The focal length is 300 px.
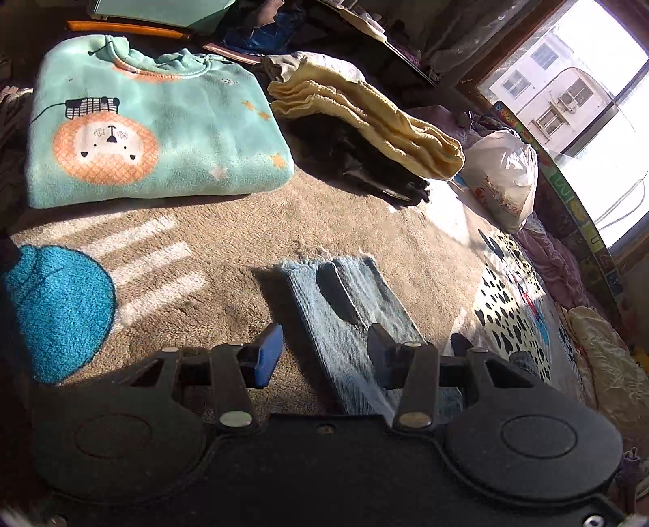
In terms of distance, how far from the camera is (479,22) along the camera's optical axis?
111.6 centimetres

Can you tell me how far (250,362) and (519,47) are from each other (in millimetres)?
2038

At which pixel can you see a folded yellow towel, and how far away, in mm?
[365,110], 331 mm

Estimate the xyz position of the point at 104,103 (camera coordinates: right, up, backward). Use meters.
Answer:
(-0.139, 0.099, -0.132)

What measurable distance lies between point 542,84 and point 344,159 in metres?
1.761

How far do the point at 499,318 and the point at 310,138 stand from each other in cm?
41.4

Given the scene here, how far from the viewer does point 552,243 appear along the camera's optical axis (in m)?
1.139

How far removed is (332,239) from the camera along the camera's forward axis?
279 millimetres

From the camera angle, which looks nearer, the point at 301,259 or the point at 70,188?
the point at 70,188

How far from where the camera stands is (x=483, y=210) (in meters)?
0.895

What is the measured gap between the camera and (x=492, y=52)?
49.21 inches

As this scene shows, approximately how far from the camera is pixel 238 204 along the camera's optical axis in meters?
0.234

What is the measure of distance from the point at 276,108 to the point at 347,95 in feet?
0.290

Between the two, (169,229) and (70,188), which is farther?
(169,229)

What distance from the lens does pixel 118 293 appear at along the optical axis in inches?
5.52

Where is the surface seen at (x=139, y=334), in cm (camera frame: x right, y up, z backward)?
(-10.0, -4.0, -13.7)

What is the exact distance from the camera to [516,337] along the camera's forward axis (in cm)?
45.0

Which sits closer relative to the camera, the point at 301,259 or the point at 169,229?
the point at 169,229
